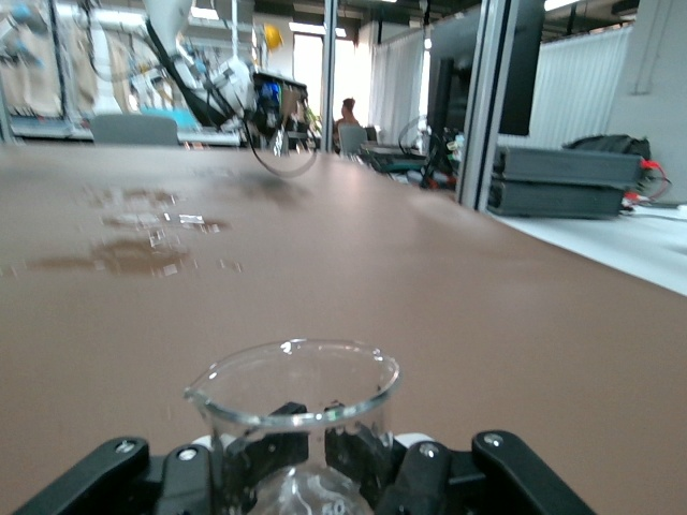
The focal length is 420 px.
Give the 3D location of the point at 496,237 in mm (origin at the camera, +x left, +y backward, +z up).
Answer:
(-201, -553, 29)

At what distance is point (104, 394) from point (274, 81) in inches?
28.03

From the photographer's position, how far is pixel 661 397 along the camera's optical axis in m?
0.236

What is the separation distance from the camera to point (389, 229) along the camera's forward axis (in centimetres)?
57.4

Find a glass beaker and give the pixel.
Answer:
[291,401]

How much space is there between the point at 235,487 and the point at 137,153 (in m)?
1.439

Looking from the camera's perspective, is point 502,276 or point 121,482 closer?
point 121,482

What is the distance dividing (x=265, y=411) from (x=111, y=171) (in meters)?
0.988

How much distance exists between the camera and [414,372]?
246 mm

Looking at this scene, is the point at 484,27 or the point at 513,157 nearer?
the point at 484,27

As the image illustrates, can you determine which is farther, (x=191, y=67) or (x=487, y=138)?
(x=191, y=67)

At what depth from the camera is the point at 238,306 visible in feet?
1.045

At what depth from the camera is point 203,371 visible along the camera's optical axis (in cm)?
23.5

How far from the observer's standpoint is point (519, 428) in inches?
8.06

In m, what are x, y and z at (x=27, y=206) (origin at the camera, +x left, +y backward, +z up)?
(0.443, -0.572, 0.073)

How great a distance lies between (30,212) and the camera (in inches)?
21.34

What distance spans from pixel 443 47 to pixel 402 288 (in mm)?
1144

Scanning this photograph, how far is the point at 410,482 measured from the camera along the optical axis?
103 mm
